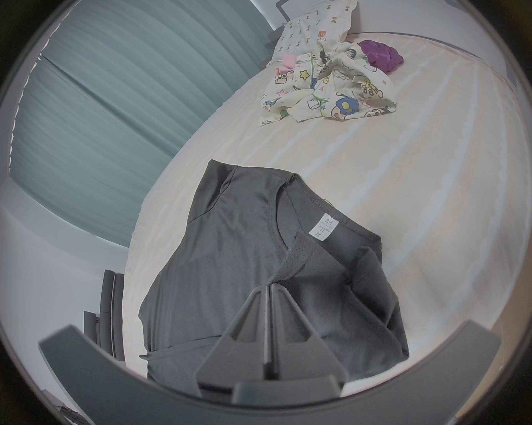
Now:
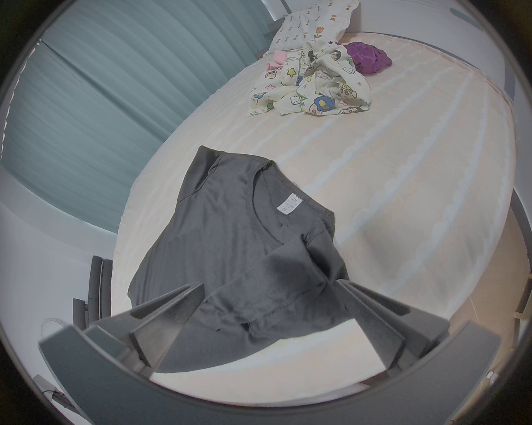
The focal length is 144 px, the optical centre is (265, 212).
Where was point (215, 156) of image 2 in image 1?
[227, 170]
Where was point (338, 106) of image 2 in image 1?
[361, 108]
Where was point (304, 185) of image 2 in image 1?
[339, 203]
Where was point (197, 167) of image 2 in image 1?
[208, 184]
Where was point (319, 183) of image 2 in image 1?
[356, 199]
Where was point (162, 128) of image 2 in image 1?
[170, 142]
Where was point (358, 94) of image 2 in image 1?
[384, 93]
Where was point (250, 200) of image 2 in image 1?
[274, 222]
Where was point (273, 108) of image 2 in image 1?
[287, 115]
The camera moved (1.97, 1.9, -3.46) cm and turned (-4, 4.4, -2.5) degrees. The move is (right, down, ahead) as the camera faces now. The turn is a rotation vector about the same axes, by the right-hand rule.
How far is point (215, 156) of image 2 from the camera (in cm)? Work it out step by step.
In image 1: (227, 170)
Lens distortion: small
With the camera's turn undone = (227, 170) rotated by (4, -4.4, 2.5) degrees = (216, 156)
Shift in x = 216 - 215 = 1 px, too small to triangulate
Depth ≈ 30.8 cm
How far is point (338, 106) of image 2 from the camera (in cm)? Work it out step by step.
In image 1: (361, 108)
Lens distortion: too large to triangulate
Depth ≈ 21.2 cm
